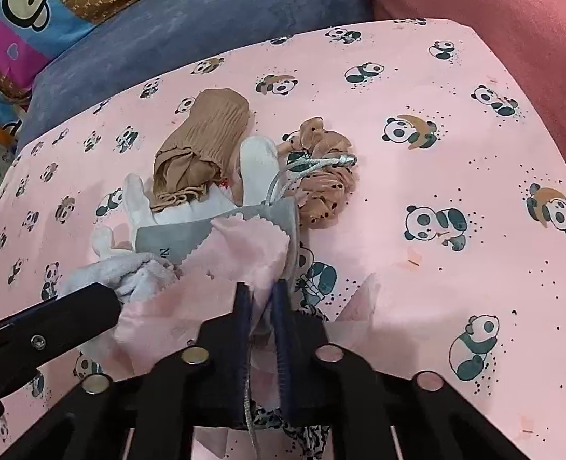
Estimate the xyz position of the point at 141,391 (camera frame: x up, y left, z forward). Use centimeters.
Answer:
(-3.7, 3.2, 6.2)

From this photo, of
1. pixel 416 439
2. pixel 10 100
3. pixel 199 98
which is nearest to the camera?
pixel 416 439

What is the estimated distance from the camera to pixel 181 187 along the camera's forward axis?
0.18 meters

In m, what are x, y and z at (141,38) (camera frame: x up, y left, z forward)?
(0.322, 0.234, 0.434)

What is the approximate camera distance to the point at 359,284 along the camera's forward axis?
0.15m

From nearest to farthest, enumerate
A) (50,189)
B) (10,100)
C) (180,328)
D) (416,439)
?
(416,439), (180,328), (50,189), (10,100)

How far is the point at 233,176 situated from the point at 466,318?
0.15 m

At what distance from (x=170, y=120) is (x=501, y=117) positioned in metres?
0.26

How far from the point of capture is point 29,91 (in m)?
0.60

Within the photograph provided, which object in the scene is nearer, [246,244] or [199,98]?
[246,244]

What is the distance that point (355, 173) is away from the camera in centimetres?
18.3

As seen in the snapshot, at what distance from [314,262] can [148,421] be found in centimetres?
12.2

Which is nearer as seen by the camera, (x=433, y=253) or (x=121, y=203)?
(x=433, y=253)

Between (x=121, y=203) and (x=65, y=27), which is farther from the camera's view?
(x=65, y=27)

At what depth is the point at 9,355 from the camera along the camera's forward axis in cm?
6.5

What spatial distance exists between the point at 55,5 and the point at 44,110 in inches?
13.67

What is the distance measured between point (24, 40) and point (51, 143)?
0.47 m

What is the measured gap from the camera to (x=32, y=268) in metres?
0.23

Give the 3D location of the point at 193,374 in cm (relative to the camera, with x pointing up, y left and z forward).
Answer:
(-3.5, 2.1, 7.0)

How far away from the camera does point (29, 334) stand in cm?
7.7

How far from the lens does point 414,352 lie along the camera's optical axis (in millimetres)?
131

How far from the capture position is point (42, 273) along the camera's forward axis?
22.4 centimetres

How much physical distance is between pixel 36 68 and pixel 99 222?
713 millimetres
